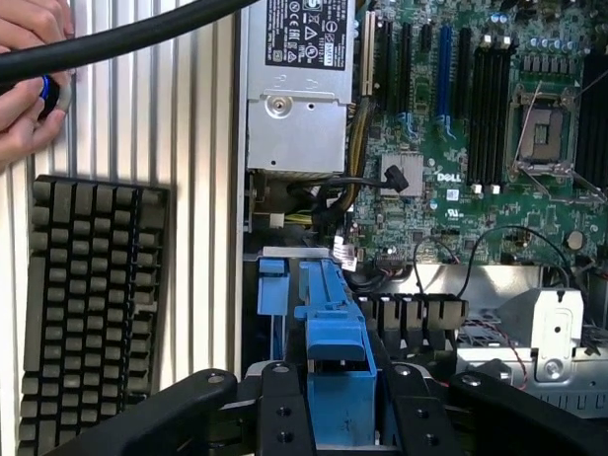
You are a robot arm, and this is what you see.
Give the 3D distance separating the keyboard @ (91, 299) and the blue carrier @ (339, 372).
335 millimetres
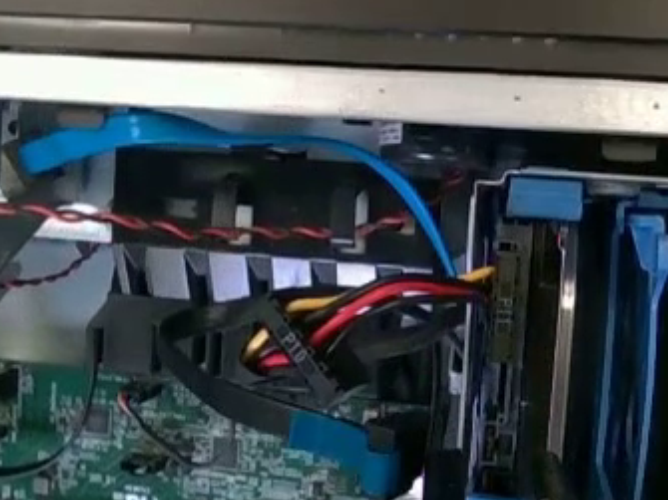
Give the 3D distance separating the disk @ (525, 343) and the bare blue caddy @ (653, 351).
37 millimetres
